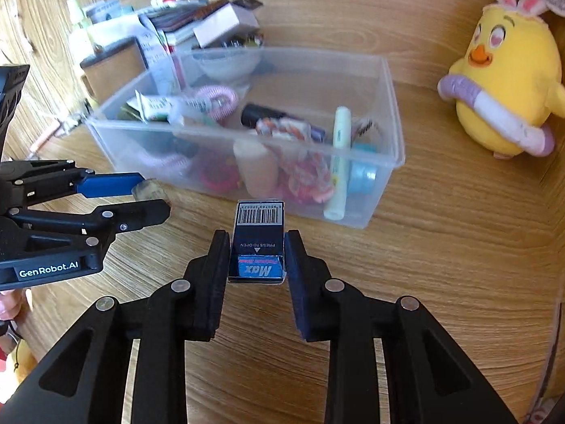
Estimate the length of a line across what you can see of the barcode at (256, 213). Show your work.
Physical span ~ 2.4 cm
Edges: (237, 213), (281, 213)
Apparent span = 281 - 237 = 44 px
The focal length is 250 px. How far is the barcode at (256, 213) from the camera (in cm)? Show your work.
Depth = focal length * physical span / apparent span = 250 * 2.4 / 44 = 13.6 cm
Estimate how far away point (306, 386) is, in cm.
10.3
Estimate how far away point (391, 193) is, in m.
0.188
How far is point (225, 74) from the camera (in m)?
0.303
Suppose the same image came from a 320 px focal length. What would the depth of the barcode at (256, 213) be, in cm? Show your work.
Depth = focal length * physical span / apparent span = 320 * 2.4 / 44 = 17.5 cm
